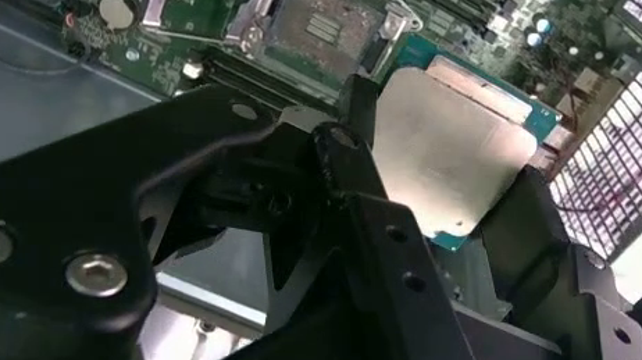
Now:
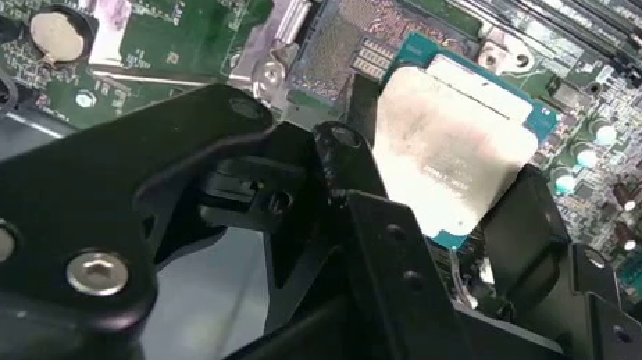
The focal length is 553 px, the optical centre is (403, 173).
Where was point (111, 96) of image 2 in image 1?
[149, 53]
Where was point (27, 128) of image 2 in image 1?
[93, 74]
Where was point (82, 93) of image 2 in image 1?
[130, 51]
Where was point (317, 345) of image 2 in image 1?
on the gripper
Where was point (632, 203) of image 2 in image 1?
hidden
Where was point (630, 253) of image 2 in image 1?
hidden
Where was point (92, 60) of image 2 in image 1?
[145, 22]
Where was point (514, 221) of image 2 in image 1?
on the gripper
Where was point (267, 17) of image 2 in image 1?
out of view
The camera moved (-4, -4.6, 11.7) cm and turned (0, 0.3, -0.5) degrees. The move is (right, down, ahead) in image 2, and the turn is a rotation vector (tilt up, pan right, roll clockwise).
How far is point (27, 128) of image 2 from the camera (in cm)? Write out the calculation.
Same point in image 1: (93, 74)
Lens distortion: small
Without the rotation = (93, 74) rotated by (0, -0.3, 0.5) degrees = (90, 71)
Disparity in x = 90 − 27 = 63 px
Pixels from centre = 90 − 403 = -313 px
Depth = (focal length × move right − pixels from centre × move ahead) ÷ disparity = (553 × (-4) − (-313) × 11.7) ÷ 63 = (-2212 − (-3662.1)) ÷ 63 = 1450.1 ÷ 63 = 23.0 cm
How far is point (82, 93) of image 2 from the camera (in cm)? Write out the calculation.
Same point in image 1: (130, 51)
Lens distortion: small
Without the rotation = (130, 51) rotated by (0, -0.3, 0.5) degrees = (127, 48)
Disparity in x = 127 − 82 = 45 px
Pixels from centre = 127 − 403 = -276 px
Depth = (focal length × move right − pixels from centre × move ahead) ÷ disparity = (553 × (-4) − (-276) × 11.7) ÷ 45 = (-2212 − (-3229.2)) ÷ 45 = 1017.2 ÷ 45 = 22.6 cm
